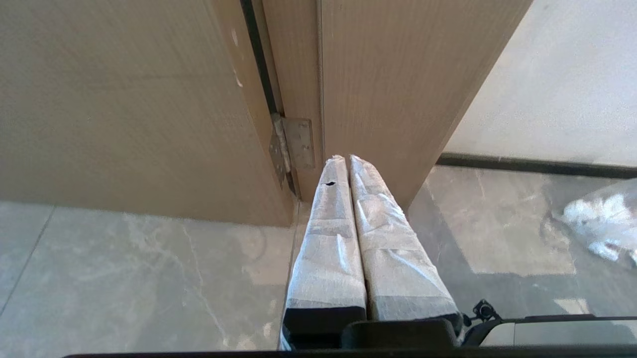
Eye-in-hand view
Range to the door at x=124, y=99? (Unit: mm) 369 mm.
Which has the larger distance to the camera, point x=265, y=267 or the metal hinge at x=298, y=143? Point x=265, y=267.
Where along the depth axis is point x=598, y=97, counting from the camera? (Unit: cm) 58.6 cm.
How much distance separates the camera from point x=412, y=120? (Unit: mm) 442 mm.
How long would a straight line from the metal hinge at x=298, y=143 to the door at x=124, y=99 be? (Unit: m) 0.264 m.
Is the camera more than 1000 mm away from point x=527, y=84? No.
